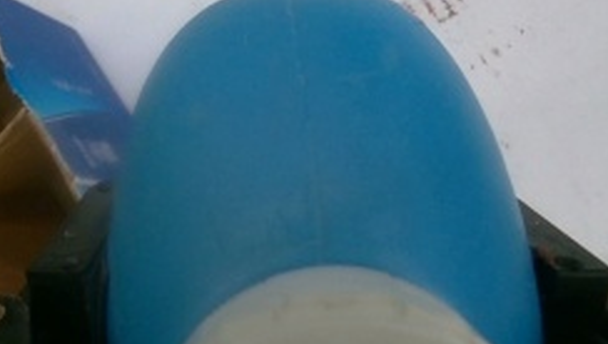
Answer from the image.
Query: Say the depth of the bottle located at (315, 185).
Result: 7.3 centimetres
Query: Point (507, 71) and point (457, 233): which is further from the camera?
Result: point (507, 71)
Query: Using depth, how far is point (33, 90) from the bottle located at (315, 185)?
Result: 26.0 centimetres
Query: which is nearer, point (33, 90) or point (442, 253)
Result: point (442, 253)
Query: In terms of distance from the camera, does point (287, 56) exceed point (21, 188)? (Y/N)
Result: N
Query: Depth to point (389, 195), please.
Result: 7.4 centimetres
Query: How far off is point (442, 253) from point (389, 195)?
Result: 1.0 centimetres
